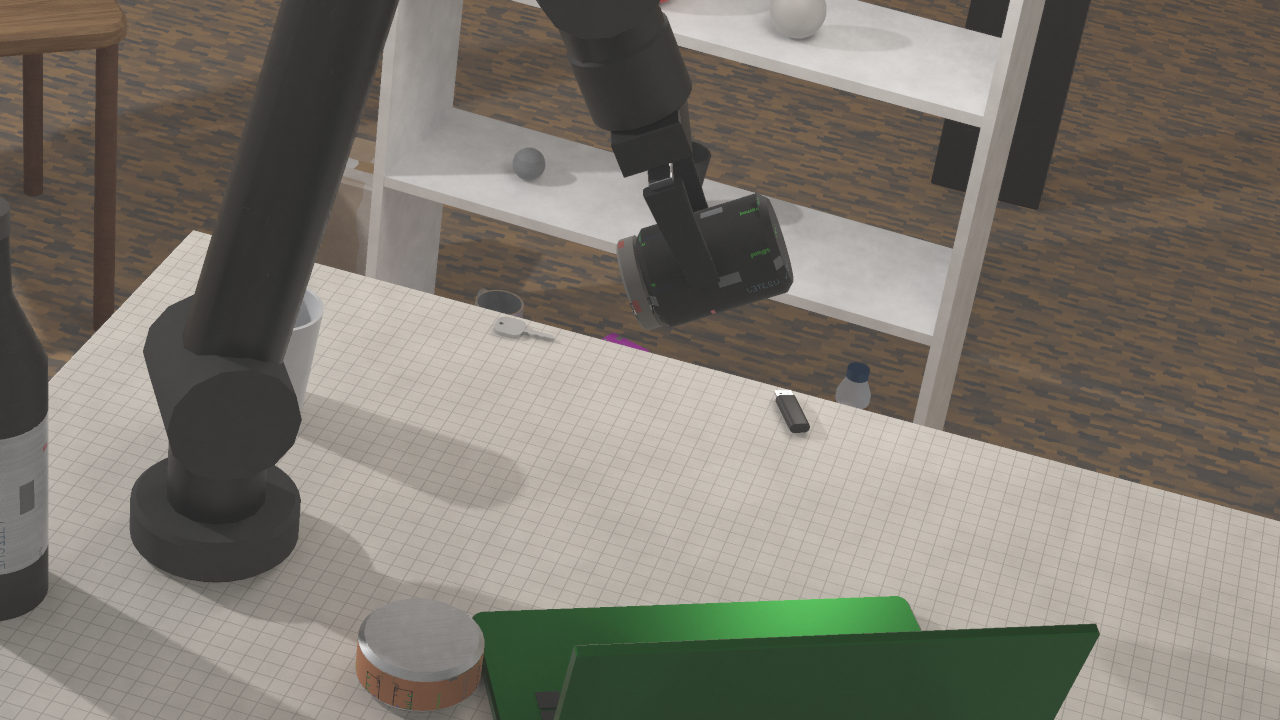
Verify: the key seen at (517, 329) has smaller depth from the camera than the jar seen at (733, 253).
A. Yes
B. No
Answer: B
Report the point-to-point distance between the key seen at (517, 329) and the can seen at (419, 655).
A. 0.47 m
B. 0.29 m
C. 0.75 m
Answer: A
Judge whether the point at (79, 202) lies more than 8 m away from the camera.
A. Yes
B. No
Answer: B
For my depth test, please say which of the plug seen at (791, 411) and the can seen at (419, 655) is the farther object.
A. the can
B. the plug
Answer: B
